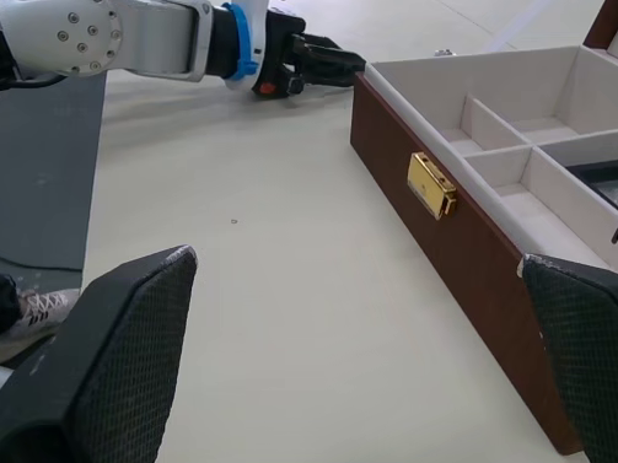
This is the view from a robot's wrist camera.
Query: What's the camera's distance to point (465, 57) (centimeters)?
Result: 30.6cm.
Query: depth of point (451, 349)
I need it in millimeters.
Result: 202mm.
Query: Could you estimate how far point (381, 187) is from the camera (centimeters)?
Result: 28.6cm.
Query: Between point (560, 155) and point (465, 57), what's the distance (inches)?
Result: 3.5in.
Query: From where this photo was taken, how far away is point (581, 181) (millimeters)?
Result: 262mm.
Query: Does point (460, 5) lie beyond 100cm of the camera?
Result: No.
